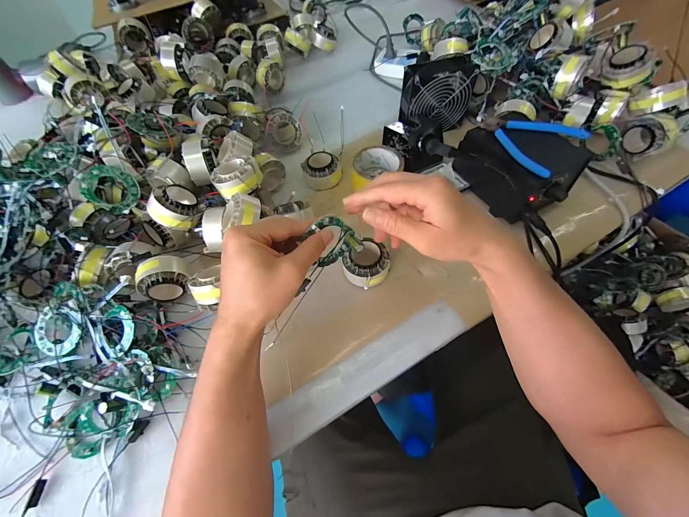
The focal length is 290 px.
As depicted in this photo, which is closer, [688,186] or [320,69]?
[320,69]

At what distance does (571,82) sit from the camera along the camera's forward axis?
0.492 meters

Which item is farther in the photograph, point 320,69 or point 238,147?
point 320,69

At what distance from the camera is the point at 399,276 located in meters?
0.420

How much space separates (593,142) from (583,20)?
22.8 cm

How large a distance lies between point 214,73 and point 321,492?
76.9cm

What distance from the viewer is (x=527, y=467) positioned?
0.424 m

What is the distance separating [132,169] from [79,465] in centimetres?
37.7

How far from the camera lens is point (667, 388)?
2.276 ft

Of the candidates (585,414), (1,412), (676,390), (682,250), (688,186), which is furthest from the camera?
(688,186)

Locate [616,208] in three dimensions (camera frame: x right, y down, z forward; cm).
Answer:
(42.6, -7.9, 45.9)

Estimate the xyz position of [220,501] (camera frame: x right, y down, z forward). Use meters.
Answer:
(-0.102, 0.200, 0.241)

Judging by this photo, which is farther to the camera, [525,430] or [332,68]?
[332,68]

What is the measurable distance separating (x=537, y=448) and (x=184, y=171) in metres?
0.668

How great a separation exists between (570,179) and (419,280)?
25.7cm

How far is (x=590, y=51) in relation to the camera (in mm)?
526

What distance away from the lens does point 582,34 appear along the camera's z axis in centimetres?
53.3

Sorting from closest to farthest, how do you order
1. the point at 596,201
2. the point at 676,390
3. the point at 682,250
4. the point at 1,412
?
1. the point at 1,412
2. the point at 596,201
3. the point at 676,390
4. the point at 682,250

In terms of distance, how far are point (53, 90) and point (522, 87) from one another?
3.167ft

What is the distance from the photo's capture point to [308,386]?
34.1 cm

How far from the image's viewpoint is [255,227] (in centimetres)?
25.7

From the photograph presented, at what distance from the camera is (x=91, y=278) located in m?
0.396

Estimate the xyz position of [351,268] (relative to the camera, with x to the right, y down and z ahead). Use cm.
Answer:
(0.9, 1.4, 39.9)
